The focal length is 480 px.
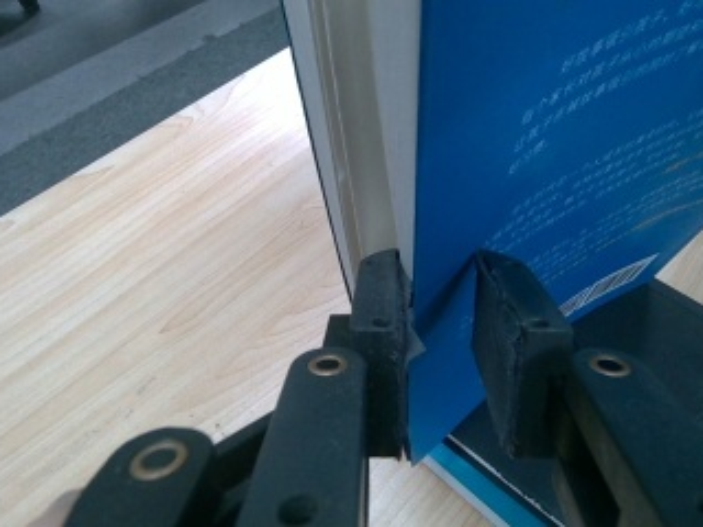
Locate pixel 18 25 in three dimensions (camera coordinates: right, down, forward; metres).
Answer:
(-1.054, -0.759, 1.597)

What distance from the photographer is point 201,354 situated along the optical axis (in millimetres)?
333

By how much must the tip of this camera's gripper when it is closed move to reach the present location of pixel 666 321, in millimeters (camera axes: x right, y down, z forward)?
(167, 27, 154)

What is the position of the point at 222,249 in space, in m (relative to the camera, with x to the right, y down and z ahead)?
(-0.098, -0.011, 0.377)

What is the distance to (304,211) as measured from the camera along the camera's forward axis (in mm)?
391

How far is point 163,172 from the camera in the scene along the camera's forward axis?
424 millimetres

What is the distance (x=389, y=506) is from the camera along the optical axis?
0.275 meters

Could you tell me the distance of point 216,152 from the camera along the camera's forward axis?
43.1cm

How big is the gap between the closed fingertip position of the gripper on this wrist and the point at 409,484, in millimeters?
208

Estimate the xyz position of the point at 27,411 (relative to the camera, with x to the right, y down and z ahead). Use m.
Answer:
(-0.208, 0.096, 0.322)

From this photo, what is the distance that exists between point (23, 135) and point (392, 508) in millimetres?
1469

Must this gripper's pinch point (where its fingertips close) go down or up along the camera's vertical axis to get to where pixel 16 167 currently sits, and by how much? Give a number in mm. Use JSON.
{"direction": "up", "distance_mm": 251}

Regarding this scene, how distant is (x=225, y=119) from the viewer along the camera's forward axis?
0.453 meters

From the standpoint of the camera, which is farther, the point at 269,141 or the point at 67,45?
the point at 67,45

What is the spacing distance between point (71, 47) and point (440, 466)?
174.5 cm

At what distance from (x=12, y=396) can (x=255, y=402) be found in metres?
0.161

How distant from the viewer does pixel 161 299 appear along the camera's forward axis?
358mm

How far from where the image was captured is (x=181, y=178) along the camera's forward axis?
419 mm

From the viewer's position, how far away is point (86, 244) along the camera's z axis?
0.389 m

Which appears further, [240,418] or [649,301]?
[240,418]

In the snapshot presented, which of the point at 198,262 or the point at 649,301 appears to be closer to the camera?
the point at 649,301

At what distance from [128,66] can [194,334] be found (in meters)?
1.398

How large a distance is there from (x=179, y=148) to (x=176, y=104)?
104.2 cm

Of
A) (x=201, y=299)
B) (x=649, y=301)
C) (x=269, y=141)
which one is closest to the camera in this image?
(x=649, y=301)

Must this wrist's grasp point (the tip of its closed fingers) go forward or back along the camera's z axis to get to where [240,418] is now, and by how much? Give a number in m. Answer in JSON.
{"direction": "forward", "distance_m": 0.196}

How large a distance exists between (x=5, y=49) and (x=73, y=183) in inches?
58.91

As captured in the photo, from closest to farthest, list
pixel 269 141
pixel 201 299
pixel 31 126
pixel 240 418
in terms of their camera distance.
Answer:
pixel 240 418 < pixel 201 299 < pixel 269 141 < pixel 31 126
